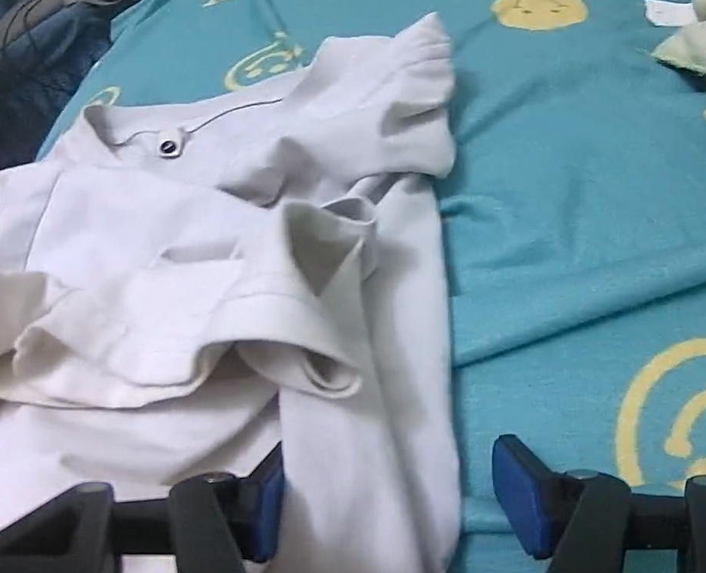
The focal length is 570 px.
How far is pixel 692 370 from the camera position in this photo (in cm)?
16.8

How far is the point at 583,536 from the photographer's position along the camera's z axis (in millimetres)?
70

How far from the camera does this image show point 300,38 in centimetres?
40.8

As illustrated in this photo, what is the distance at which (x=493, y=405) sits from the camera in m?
0.181

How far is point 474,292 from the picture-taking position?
206 mm

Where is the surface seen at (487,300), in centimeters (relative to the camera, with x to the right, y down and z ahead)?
(4.8, 0.5, 20.2)

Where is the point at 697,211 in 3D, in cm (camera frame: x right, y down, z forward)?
(14.6, -3.4, 21.3)

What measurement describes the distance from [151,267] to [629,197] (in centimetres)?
19.4

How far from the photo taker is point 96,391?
166mm

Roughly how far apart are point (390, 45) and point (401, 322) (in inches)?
5.80

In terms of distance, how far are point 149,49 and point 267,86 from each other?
0.260m

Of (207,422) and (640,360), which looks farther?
(640,360)

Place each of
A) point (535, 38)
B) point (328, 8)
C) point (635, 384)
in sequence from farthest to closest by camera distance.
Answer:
point (328, 8)
point (535, 38)
point (635, 384)

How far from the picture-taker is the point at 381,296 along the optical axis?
200 millimetres

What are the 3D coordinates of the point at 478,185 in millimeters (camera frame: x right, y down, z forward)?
(54, -44, 243)

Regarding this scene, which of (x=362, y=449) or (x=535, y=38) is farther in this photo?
(x=535, y=38)

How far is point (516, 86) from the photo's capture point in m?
0.278

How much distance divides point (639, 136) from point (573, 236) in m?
0.082

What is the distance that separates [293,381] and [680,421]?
0.396 ft

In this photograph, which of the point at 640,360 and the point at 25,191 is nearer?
the point at 640,360

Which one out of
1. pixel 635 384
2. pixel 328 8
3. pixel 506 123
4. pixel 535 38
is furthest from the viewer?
pixel 328 8

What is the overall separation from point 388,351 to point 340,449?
0.176ft

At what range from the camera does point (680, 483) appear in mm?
144
